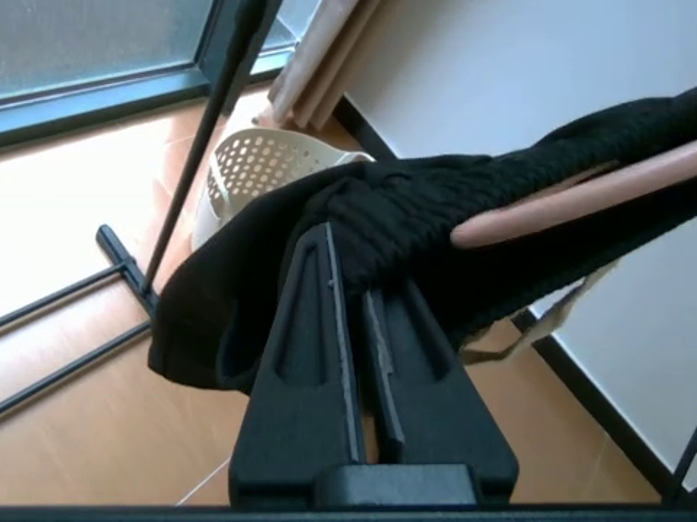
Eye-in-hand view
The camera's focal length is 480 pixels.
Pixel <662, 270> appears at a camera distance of 142 centimeters.
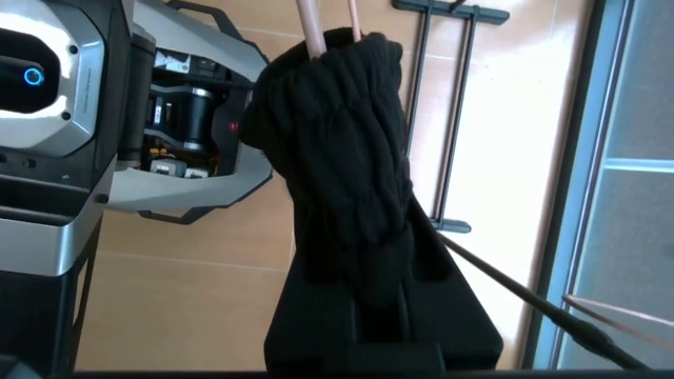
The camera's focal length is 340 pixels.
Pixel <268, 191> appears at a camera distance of 121 centimeters.
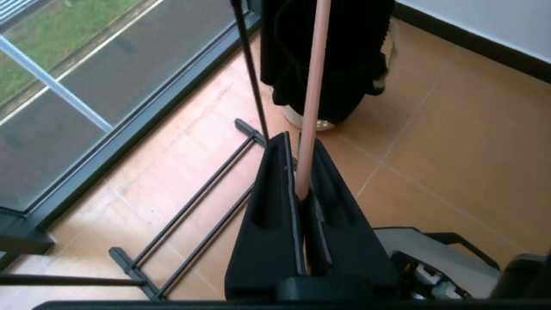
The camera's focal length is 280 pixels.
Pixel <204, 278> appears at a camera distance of 107 centimeters.
